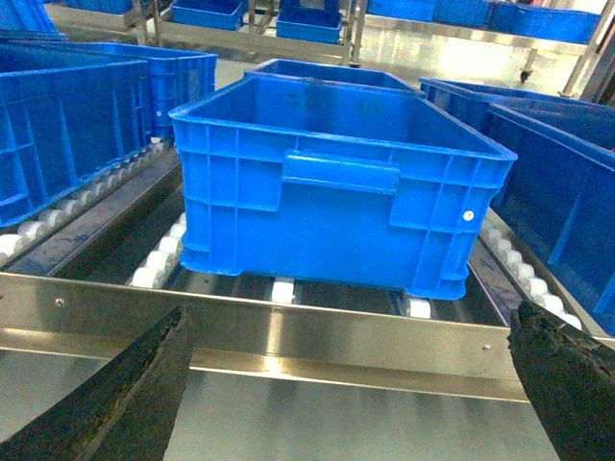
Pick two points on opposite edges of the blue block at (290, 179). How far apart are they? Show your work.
Real span ~ 29.1 cm
Opposite edges: (183, 167), (489, 202)
Apparent span = sqrt((489 - 183)**2 + (202 - 167)**2) = 308 px
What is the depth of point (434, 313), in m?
0.419
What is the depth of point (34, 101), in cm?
46.8
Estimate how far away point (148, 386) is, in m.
0.076
